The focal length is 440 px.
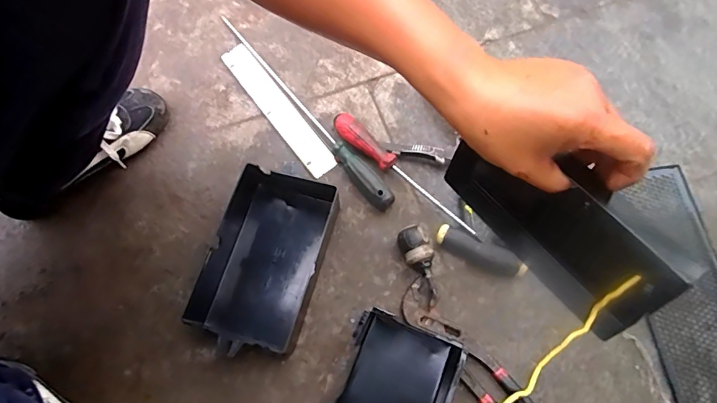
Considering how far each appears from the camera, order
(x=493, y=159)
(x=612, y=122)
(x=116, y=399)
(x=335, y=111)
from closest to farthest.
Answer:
(x=612, y=122) < (x=493, y=159) < (x=116, y=399) < (x=335, y=111)

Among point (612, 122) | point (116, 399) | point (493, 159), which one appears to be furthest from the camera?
point (116, 399)

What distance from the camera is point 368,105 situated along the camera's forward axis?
644mm

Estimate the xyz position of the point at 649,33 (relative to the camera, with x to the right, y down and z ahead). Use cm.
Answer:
(44.7, -25.8, 68.0)

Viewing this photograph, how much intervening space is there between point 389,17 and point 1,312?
0.596 meters

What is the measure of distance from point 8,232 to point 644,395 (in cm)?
82.9

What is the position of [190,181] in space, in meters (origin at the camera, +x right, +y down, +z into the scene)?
(-0.231, -0.028, 0.608)

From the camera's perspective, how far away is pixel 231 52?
2.204 feet

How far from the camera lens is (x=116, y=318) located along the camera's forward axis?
54.8cm

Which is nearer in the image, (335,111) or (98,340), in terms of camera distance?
(98,340)

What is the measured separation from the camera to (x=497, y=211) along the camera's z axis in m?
0.359

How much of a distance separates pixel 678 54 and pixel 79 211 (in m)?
0.900

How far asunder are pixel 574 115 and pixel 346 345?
0.388 m

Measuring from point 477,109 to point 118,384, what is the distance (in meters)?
0.514

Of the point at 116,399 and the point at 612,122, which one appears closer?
the point at 612,122

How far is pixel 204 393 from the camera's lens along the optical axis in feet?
1.718

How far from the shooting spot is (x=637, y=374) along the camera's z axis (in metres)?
0.532

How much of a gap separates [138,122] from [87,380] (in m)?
0.328

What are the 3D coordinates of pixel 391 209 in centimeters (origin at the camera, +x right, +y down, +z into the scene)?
(4.4, 1.0, 59.2)

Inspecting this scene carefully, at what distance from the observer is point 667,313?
1.821 feet

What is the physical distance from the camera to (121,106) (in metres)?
0.590

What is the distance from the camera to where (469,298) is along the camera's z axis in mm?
553

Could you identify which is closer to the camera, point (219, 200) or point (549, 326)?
point (549, 326)
